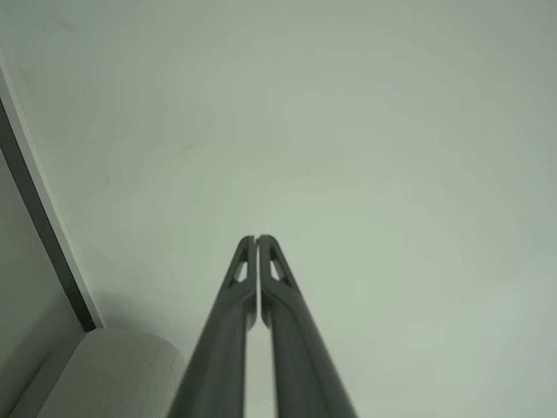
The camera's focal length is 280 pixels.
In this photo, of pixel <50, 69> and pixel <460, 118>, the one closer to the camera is pixel <50, 69>.
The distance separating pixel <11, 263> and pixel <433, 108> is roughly 89.0 centimeters.
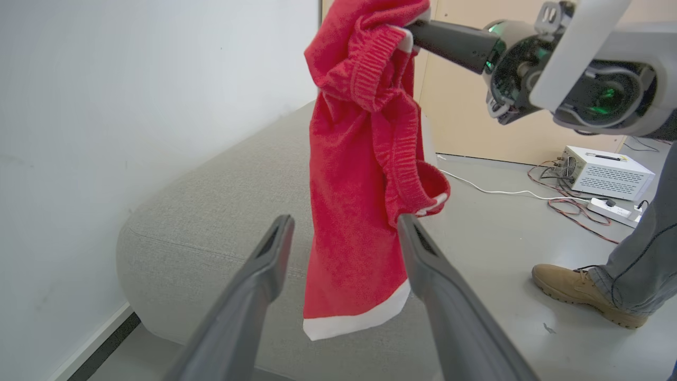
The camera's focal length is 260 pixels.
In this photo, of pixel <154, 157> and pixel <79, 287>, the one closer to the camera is pixel <79, 287>.
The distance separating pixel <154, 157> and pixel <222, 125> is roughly 25.7 centimeters.
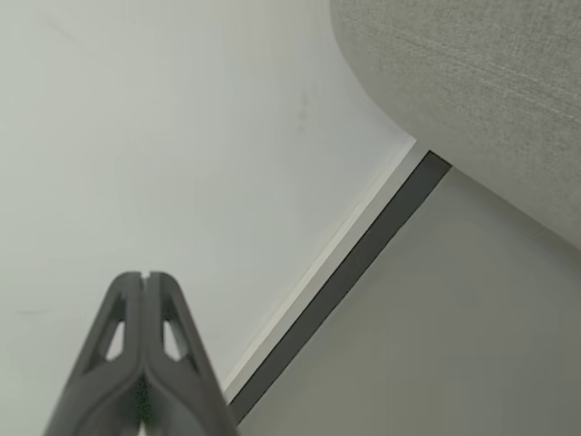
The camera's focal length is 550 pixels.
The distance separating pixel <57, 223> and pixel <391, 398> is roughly 43.3 centimeters.
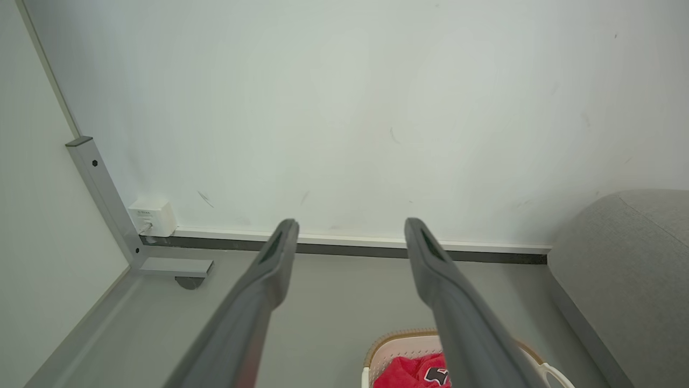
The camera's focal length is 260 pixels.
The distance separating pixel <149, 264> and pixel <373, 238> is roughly 57.6 centimeters.
